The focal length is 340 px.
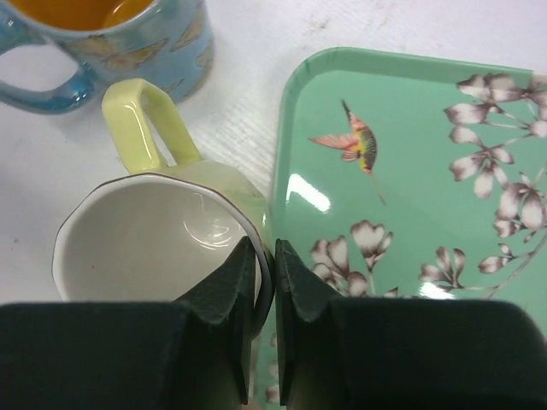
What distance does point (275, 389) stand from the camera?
0.838 ft

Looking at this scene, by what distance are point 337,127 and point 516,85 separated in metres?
0.14

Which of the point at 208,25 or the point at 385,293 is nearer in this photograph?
the point at 208,25

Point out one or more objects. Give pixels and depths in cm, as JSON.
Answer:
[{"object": "mug", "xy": [145, 231], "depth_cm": 16.8}]

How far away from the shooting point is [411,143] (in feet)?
0.84

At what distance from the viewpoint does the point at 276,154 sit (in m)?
0.25

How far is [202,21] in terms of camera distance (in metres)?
0.18

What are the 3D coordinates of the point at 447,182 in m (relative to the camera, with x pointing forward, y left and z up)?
(0.258, -0.136, 0.017)

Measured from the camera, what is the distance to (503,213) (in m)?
0.26

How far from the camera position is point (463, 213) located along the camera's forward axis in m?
0.26

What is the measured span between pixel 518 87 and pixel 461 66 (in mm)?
53

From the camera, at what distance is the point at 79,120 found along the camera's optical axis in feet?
0.80

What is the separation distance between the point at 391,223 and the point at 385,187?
28 millimetres

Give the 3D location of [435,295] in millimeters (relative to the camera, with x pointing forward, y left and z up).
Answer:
(260, -127, -71)

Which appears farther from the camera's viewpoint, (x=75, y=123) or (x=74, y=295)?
(x=75, y=123)

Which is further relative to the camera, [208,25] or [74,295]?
[208,25]

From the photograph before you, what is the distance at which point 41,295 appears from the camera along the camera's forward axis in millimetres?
247

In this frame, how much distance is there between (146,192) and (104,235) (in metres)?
0.03
